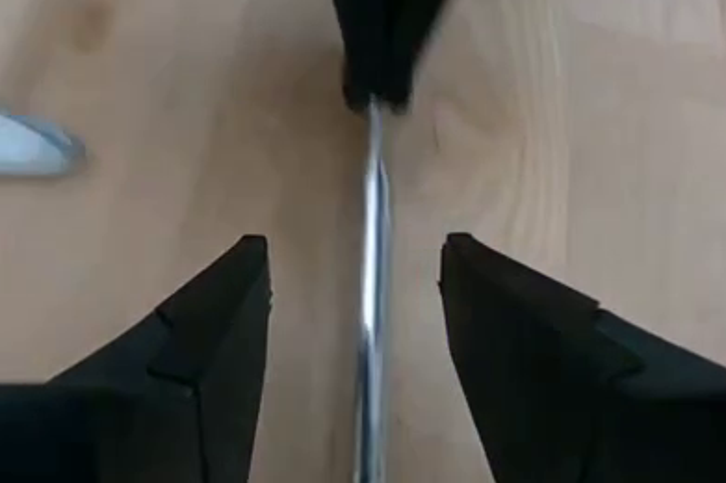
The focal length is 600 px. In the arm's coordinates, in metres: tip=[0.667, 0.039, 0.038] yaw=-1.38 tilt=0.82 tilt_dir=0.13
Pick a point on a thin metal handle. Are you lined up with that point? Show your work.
Thin metal handle: pixel (377, 216)
Spot straight below the gripper: (333, 302)
Offset right in the image ≈ 0.011 m
Offset up in the image ≈ 0.021 m
Image right, in the arm's axes = (cos(yaw), sin(yaw)) = (cos(-1.38), sin(-1.38)) = (0.190, -0.982)
Image up, in the arm's axes = (-sin(yaw), cos(yaw)) = (0.982, 0.190)
Move = offset right × image right + offset up × image up = 0.011 × (0.190, -0.982) + 0.021 × (0.982, 0.190) = (0.023, -0.007) m
New position = tip + move = (0.667, 0.039) + (0.023, -0.007) = (0.690, 0.032) m
Distance to move = √(0.023² + (-0.007)²) = 0.024 m
Lined up (within 0.02 m)? 0.024 ≥ 0.02, so no
